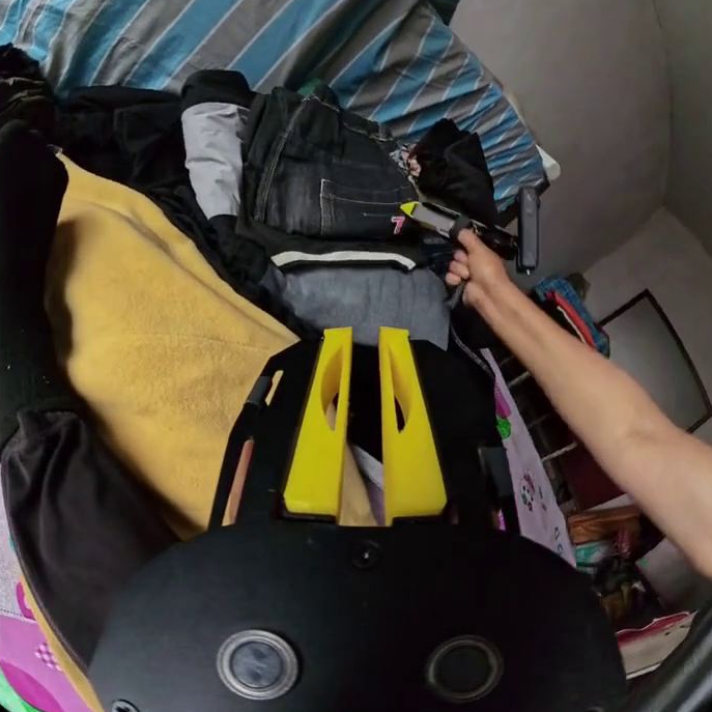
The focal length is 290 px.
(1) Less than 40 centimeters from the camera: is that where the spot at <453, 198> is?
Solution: no
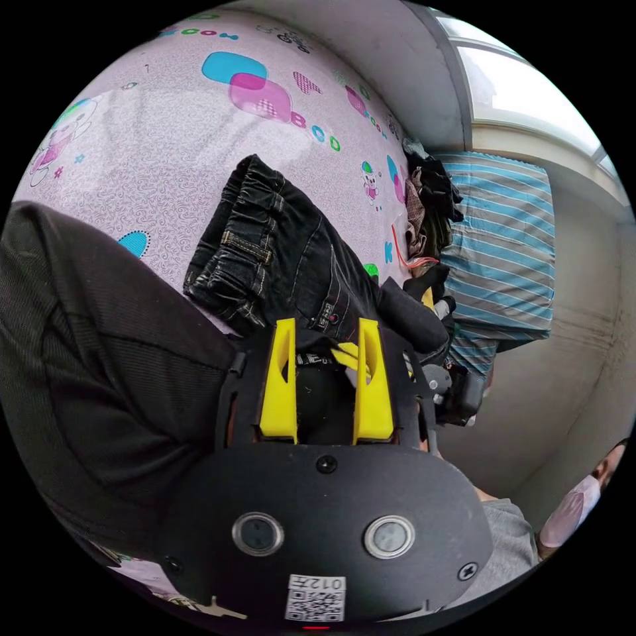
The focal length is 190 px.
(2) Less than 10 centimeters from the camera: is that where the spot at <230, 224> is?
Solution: no
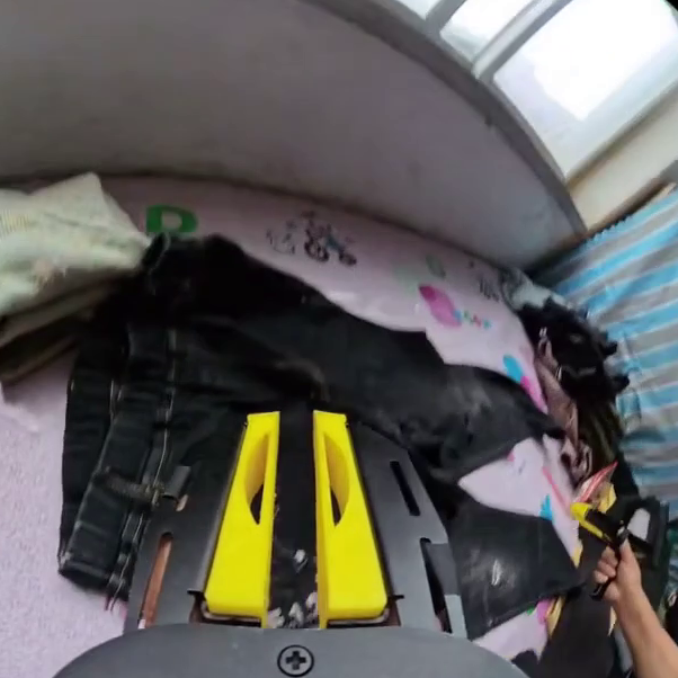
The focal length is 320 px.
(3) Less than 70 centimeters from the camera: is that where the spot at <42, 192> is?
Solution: yes
